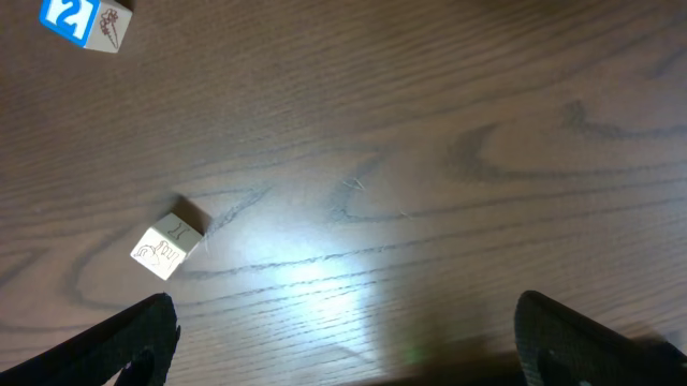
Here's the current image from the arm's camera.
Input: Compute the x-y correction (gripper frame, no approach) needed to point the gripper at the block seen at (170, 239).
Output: 11.8 centimetres to the left, 5.8 centimetres down
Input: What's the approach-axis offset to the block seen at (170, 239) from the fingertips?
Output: 13.0 centimetres
